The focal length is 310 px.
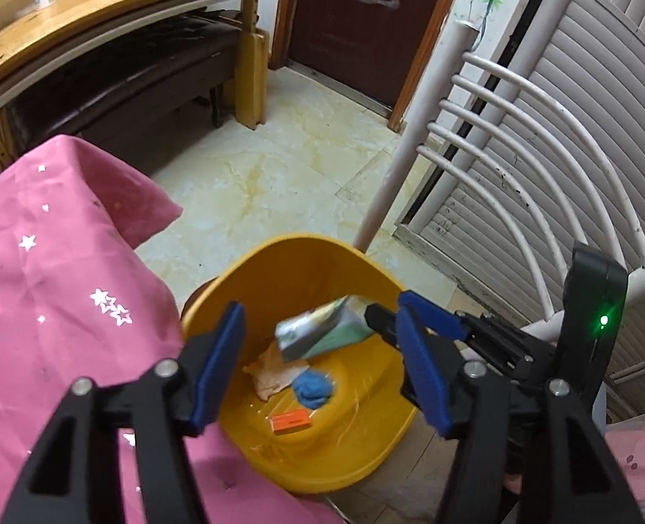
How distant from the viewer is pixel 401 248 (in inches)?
44.21

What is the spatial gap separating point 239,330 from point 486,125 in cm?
33.8

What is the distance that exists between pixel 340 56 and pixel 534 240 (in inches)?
53.74

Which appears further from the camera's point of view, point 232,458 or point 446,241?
point 446,241

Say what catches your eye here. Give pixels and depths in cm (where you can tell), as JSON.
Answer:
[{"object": "yellow basin", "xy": [356, 450], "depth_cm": 26.6}, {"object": "wooden desk", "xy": [92, 17]}, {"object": "small orange box", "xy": [290, 421], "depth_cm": 40.0}, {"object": "crumpled beige paper", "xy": [272, 372], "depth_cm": 42.9}, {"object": "blue wad", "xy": [313, 387], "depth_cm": 41.8}, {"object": "pink tablecloth", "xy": [33, 281]}]

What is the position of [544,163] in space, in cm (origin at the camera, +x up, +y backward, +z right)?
(23.2, -58.8, 55.7)

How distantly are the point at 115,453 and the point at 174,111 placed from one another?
157.5cm

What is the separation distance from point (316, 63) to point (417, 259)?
1282 mm

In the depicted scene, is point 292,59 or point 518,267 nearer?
point 518,267

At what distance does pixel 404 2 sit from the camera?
3.255 ft

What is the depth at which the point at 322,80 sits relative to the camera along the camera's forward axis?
1.568m

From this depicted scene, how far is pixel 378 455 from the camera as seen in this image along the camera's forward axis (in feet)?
0.714

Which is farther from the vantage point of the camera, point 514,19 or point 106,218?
point 514,19

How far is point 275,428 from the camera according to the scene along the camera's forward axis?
39.2cm

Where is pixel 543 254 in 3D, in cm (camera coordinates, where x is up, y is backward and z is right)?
(0.9, -73.5, 65.3)

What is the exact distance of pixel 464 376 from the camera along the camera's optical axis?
0.234 ft

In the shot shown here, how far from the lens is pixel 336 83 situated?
5.042 feet

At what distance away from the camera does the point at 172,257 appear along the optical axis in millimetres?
942
